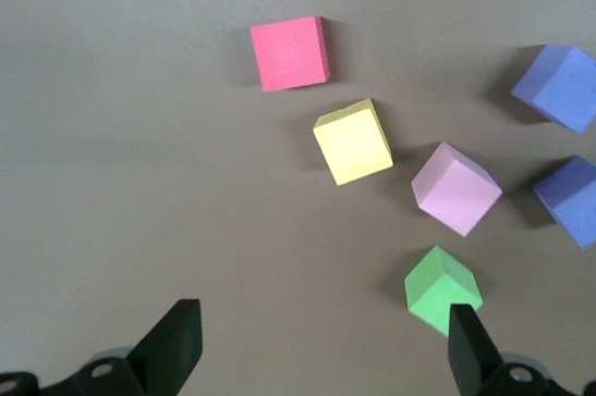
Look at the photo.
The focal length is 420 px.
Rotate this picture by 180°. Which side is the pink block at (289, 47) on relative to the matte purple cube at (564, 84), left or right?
right
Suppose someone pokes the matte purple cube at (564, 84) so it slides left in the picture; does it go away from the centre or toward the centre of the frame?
toward the centre
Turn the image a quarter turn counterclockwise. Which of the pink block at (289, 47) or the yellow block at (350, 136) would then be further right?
the yellow block
